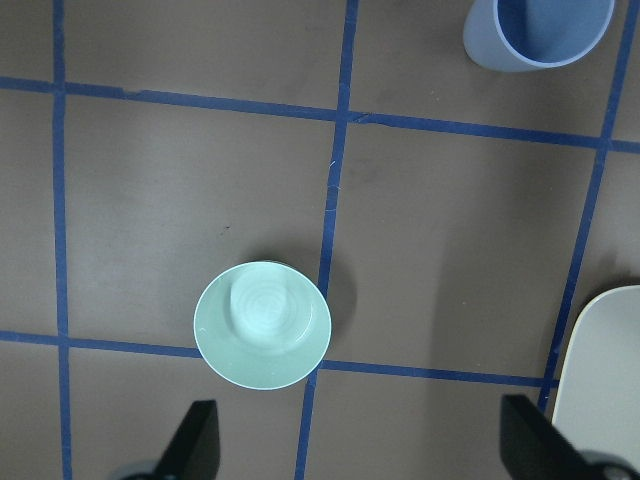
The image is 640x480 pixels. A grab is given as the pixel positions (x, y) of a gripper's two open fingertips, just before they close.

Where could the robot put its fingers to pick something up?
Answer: [[302, 325], [338, 334]]

